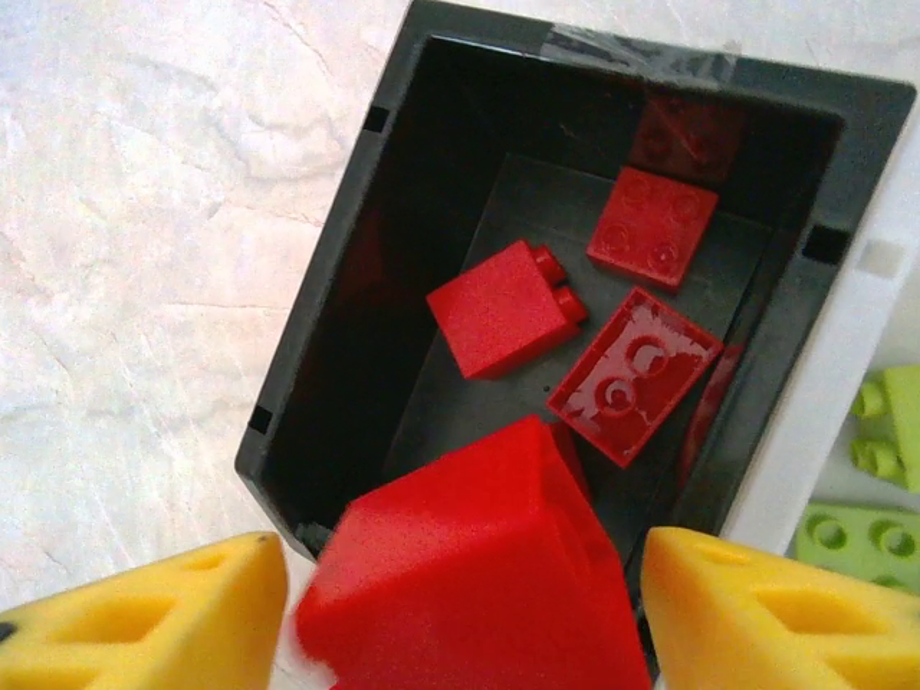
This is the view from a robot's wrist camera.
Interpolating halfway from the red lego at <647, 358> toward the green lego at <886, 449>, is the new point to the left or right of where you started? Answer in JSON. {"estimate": "right"}
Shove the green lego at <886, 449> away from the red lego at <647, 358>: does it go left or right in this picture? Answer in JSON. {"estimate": "right"}
